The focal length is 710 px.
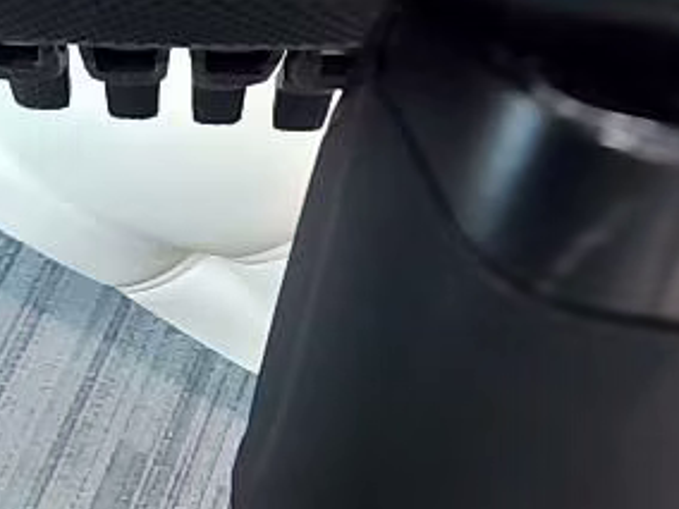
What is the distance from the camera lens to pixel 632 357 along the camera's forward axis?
0.164ft

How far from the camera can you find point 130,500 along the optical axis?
60.0 centimetres

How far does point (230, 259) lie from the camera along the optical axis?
0.389 meters

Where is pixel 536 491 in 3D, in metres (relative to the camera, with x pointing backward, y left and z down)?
(-0.054, -0.013, 0.016)

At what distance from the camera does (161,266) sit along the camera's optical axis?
0.447 metres

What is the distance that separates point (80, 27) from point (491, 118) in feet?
0.153

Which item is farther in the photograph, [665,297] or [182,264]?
[182,264]

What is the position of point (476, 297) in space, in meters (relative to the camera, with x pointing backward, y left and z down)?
(-0.051, -0.009, 0.003)

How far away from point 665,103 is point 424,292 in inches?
0.85

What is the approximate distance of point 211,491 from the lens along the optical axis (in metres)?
0.650

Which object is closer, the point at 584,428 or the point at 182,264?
the point at 584,428

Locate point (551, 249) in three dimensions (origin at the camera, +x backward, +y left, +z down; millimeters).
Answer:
(-48, -13, 0)

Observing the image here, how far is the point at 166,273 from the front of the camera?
45.8 cm

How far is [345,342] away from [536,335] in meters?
0.015

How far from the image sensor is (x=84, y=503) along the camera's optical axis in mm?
575

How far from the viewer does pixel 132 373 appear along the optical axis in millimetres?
603

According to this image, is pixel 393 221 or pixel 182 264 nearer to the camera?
pixel 393 221

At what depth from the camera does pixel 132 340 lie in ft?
1.982

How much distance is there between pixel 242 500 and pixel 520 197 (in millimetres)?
41

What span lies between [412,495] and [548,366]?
0.049 feet
